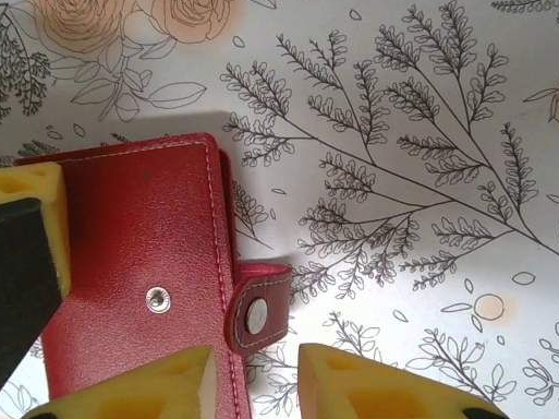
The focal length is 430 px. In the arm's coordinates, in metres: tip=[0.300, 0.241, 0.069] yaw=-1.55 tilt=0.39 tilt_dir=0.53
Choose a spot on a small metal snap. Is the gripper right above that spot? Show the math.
Small metal snap: pixel (256, 315)
Going straight down, the gripper lands at: (276, 314)
Gap right in the picture: about -0.005 m
Gap up in the picture: about 0.002 m
Picture right, in the arm's axes = (cos(yaw), sin(yaw)) = (cos(-1.55), sin(-1.55)) = (0.021, -1.000)
Picture up, in the arm's axes = (-sin(yaw), cos(yaw)) = (1.000, 0.021)
Move = gap right * picture right + gap up * picture up = -0.005 * (0.021, -1.000) + 0.002 * (1.000, 0.021) = (0.002, 0.005) m
Target = tip + move = (0.300, 0.241) + (0.002, 0.005) = (0.302, 0.246) m
Distance to move = sqrt(0.002^2 + 0.005^2) = 0.005 m
Lined up (within 0.02 m)? 0.005 < 0.02, so yes
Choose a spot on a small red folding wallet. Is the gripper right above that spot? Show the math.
Small red folding wallet: pixel (162, 286)
Going straight down, the gripper lands at: (276, 314)
Gap right in the picture: about -0.038 m
Gap up in the picture: about 0.005 m
Picture right, in the arm's axes = (cos(yaw), sin(yaw)) = (cos(-1.55), sin(-1.55)) = (0.021, -1.000)
Picture up, in the arm's axes = (-sin(yaw), cos(yaw)) = (1.000, 0.021)
Move = gap right * picture right + gap up * picture up = -0.038 * (0.021, -1.000) + 0.005 * (1.000, 0.021) = (0.004, 0.038) m
Target = tip + move = (0.300, 0.241) + (0.004, 0.038) = (0.304, 0.279) m
Distance to move = sqrt(0.004^2 + 0.038^2) = 0.038 m
Lined up (within 0.02 m)? 0.038 >= 0.02, so no
